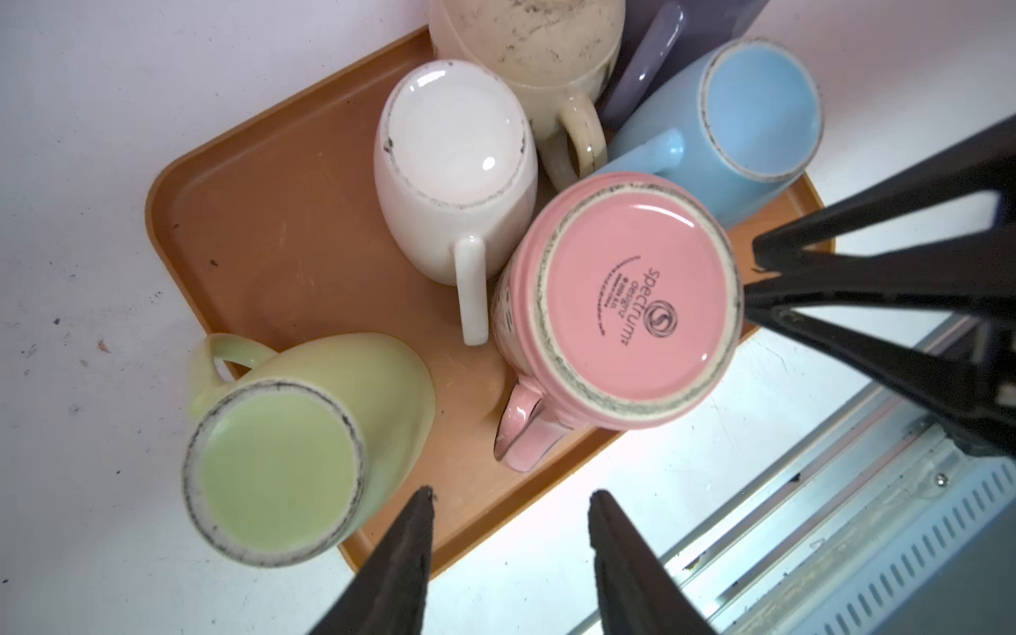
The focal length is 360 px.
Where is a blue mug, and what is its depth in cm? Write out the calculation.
Pixel: (725, 130)
Edge pixels: (668, 81), (769, 200)
Size in the image = sqrt((769 - 668)^2 + (200 - 81)^2) = 156 px
Physical size ≈ 6.9 cm
Depth = focal length * physical size / size in the image = 360 * 6.9 / 156 = 15.9 cm
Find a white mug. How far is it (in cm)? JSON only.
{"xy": [453, 144], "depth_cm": 13.1}
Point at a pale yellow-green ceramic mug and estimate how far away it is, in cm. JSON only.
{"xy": [305, 446], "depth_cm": 11.7}
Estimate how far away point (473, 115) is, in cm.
13.2
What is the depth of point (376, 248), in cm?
22.0
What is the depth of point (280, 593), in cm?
20.9
